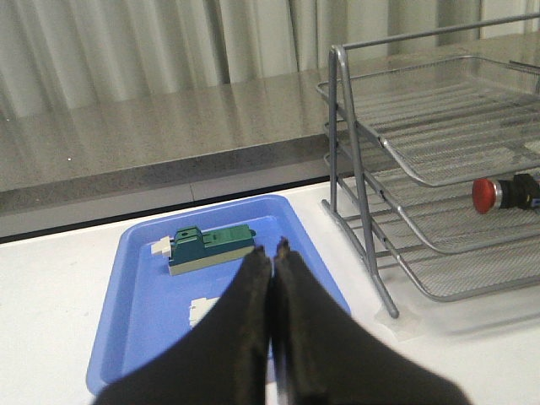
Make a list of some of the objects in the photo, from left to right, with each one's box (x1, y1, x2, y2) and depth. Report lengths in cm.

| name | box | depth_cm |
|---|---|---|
| blue tray | [87, 195, 350, 394] | 51.2 |
| white plastic part | [151, 236, 171, 258] | 56.4 |
| green plastic part | [169, 224, 256, 275] | 55.9 |
| white plastic part | [189, 297, 219, 328] | 44.5 |
| red and black object | [472, 174, 540, 213] | 39.9 |

